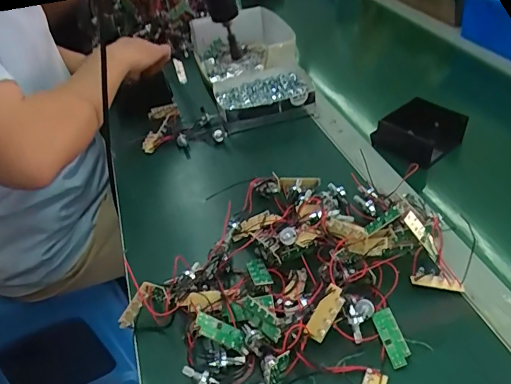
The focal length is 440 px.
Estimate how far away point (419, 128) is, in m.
0.567
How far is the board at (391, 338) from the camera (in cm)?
37.3
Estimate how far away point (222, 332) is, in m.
0.364
